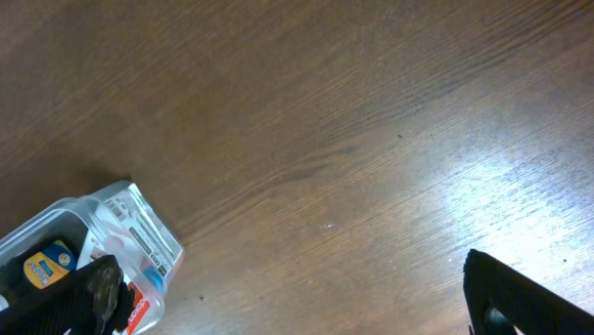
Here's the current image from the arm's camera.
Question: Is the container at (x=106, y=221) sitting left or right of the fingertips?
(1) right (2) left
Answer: (2) left

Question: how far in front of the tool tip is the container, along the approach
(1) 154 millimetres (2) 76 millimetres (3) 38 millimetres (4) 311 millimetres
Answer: (1) 154 millimetres

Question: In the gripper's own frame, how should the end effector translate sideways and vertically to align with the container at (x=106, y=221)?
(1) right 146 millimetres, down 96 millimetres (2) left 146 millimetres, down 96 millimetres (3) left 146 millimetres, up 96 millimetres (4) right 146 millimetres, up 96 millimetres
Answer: (2) left 146 millimetres, down 96 millimetres

